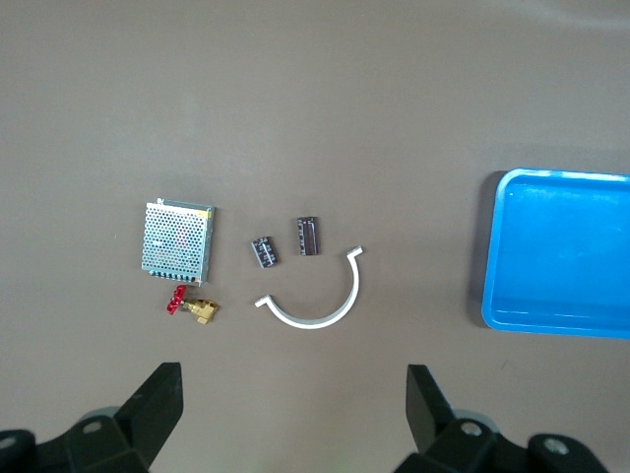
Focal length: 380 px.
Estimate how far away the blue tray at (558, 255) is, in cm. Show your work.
Real span ~ 26.1 cm
Edges: (555, 333), (565, 171)
Apparent span = sqrt((565 - 555)**2 + (333 - 171)**2) = 162 px
Distance = focal length * real span / apparent span = 380 * 26.1 / 162 = 61.2 cm
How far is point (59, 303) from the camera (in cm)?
66.3
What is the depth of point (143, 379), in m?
0.68
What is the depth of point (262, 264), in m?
0.62
